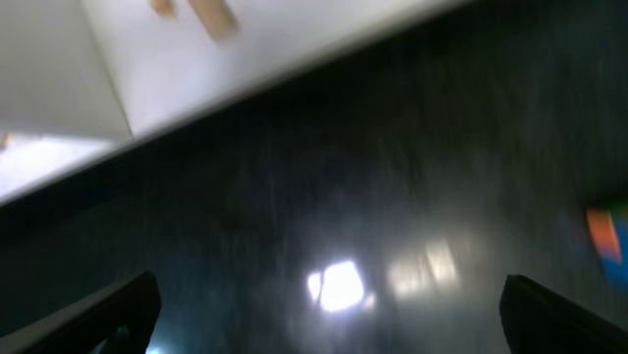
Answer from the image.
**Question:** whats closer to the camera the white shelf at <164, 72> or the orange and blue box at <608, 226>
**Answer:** the white shelf

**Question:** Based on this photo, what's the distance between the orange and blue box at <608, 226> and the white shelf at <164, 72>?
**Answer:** approx. 13 inches

